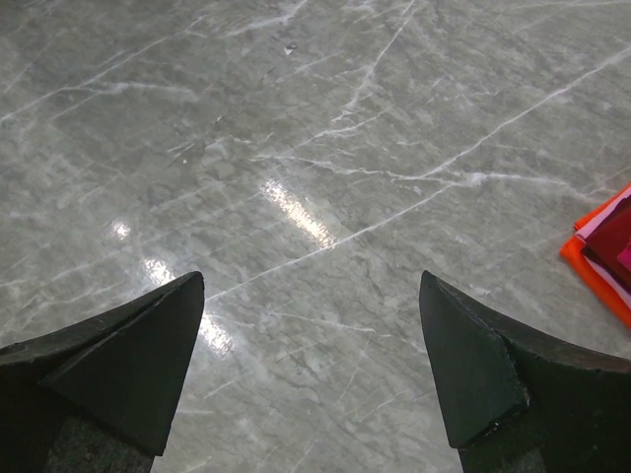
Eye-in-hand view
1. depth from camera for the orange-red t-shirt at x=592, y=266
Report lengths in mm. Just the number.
312
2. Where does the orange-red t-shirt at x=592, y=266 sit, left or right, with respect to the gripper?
right
